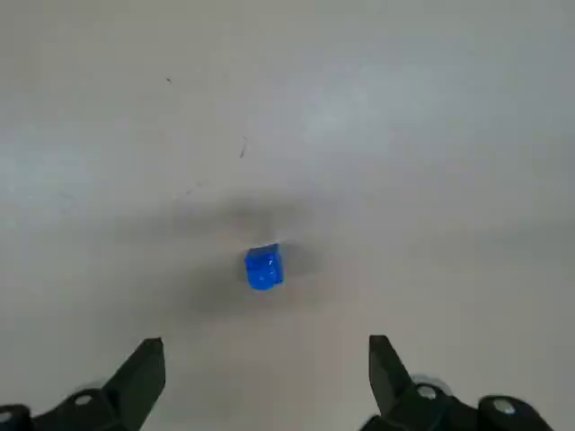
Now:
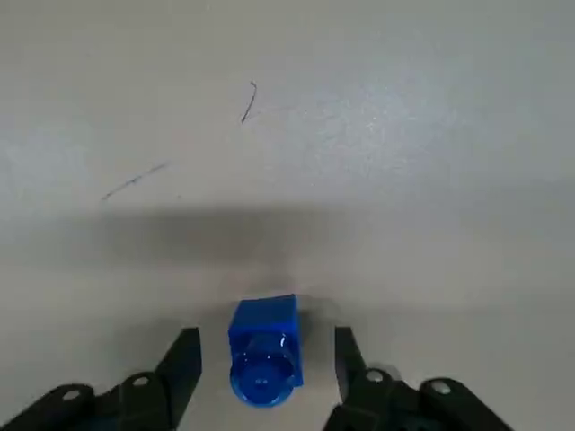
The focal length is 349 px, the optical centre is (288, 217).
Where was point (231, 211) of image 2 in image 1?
[238, 206]
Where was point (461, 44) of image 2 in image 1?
[345, 111]
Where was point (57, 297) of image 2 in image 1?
[152, 259]
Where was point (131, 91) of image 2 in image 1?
[181, 150]
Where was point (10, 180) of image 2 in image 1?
[123, 201]
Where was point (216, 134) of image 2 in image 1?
[227, 168]
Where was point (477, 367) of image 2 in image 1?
[372, 274]
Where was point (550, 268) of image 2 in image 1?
[403, 219]
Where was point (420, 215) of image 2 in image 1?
[334, 199]
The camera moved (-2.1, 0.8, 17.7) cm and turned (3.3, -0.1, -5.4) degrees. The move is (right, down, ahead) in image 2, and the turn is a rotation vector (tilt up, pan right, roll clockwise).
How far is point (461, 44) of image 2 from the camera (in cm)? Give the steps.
In image 1: (345, 111)
Lens distortion: small
Corrected for the turn = (345, 111) rotated by (-3.3, 0.1, 5.4) degrees = (353, 138)
Disparity in x = 353 - 461 = -108 px
Pixels from centre = 353 - 288 = 65 px
Depth = (focal length * move right - pixels from centre * move ahead) / disparity = (349 * (-2.1) - 65 * 17.7) / (-108) = (-732.9 - 1150.5) / (-108) = -1883.4 / (-108) = 17.4 cm
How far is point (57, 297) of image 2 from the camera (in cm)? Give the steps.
In image 1: (152, 259)
Lens distortion: small
Corrected for the turn = (152, 259) rotated by (-3.3, 0.1, 5.4) degrees = (147, 266)
Disparity in x = 147 - 57 = 90 px
Pixels from centre = 147 - 288 = -141 px
Depth = (focal length * move right - pixels from centre * move ahead) / disparity = (349 * (-2.1) - (-141) * 17.7) / 90 = (-732.9 - (-2495.7)) / 90 = 1762.8 / 90 = 19.6 cm
